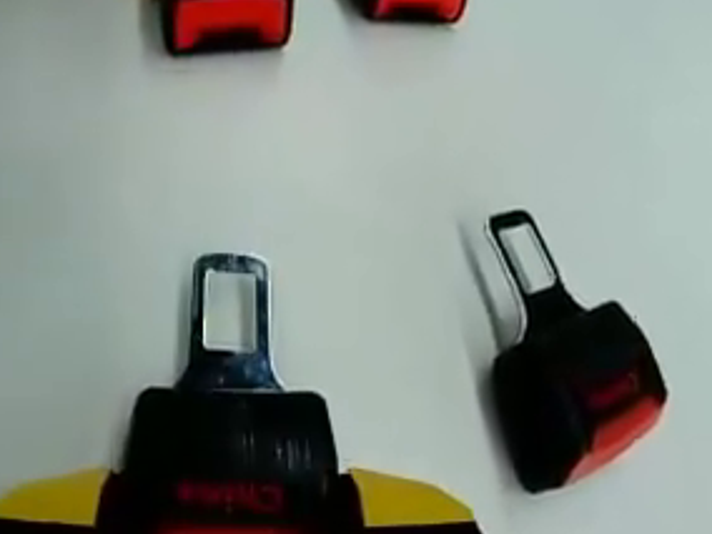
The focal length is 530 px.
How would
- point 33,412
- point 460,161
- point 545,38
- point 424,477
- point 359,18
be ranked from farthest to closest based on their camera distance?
point 545,38
point 359,18
point 460,161
point 424,477
point 33,412

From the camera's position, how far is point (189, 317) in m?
0.16

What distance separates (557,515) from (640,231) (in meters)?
0.13

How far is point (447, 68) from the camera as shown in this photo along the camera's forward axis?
0.23 metres

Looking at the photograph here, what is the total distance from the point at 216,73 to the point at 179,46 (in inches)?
0.75

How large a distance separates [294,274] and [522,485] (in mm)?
106

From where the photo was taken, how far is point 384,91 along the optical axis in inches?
8.55

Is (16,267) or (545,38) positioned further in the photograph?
(545,38)

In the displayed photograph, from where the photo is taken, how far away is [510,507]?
16.0 cm

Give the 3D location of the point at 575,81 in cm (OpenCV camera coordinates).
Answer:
(12.4, -9.4, 26.0)

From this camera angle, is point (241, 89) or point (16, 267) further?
point (241, 89)

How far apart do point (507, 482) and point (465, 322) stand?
0.187 ft

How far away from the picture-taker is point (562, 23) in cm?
28.5

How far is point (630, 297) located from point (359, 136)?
135 millimetres

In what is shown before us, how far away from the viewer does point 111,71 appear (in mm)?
187

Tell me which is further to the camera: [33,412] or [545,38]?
[545,38]

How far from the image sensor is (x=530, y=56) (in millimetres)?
258

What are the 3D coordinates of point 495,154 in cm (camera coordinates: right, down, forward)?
(6.1, -4.6, 21.9)

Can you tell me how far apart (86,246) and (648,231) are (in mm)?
240

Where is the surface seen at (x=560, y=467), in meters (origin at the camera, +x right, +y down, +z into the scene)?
(0.064, 0.059, 0.144)

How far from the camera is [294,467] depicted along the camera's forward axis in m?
0.12

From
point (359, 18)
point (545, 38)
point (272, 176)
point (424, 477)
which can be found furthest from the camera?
point (545, 38)

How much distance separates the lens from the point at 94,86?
0.18m
